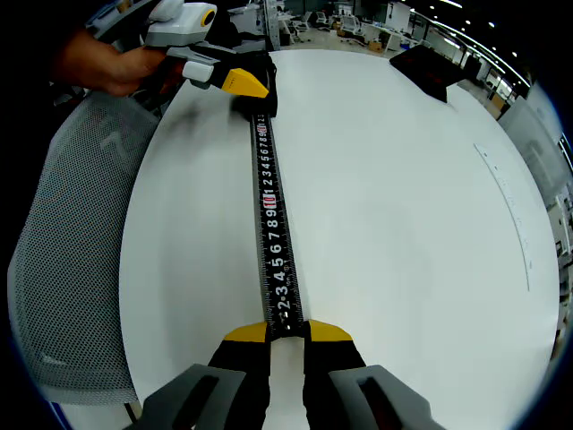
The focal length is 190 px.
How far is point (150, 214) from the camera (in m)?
0.17
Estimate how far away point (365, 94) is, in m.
0.23
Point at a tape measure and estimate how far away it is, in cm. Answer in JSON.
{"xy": [277, 269], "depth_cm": 12.0}
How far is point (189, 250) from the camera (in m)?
0.15
